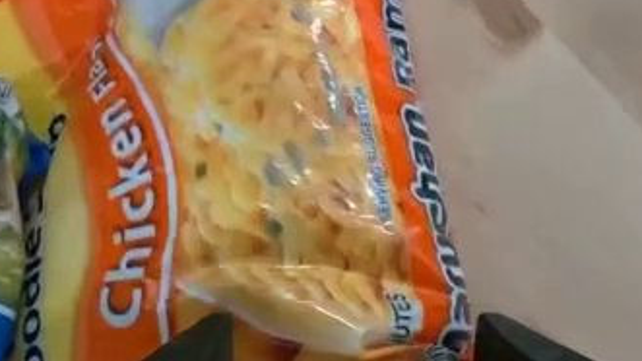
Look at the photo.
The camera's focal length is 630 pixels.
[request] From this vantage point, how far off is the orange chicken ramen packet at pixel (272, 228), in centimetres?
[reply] 10.7 centimetres.
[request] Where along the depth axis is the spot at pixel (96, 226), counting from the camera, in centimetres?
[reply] 11.3 centimetres.
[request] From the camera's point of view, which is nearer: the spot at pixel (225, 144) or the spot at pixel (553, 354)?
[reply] The spot at pixel (553, 354).
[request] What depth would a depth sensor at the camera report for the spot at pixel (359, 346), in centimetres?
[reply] 10.1 centimetres.
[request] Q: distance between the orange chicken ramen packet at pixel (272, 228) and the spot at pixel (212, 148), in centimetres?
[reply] 1.9 centimetres.
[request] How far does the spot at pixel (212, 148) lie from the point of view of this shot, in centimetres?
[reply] 11.4 centimetres.
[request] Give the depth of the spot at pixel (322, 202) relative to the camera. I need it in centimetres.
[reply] 10.9 centimetres.
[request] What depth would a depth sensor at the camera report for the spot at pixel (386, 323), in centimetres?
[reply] 10.2 centimetres.
